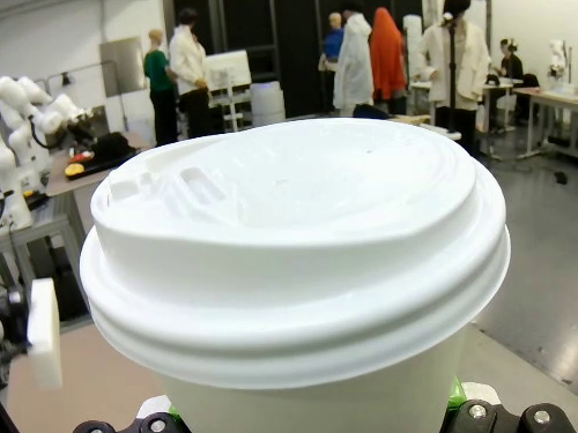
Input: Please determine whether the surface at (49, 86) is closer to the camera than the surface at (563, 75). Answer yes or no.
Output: no
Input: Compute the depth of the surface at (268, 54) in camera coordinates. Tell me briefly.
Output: Around 21ft.
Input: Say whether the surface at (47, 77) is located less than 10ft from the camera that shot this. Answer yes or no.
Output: no
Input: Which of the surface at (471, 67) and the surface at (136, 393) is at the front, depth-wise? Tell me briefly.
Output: The surface at (136, 393) is the nearer one.
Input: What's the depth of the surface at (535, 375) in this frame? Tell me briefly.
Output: The surface at (535, 375) sits about 5ft away.
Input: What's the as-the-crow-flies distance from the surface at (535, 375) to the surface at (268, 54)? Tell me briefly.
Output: roughly 20ft
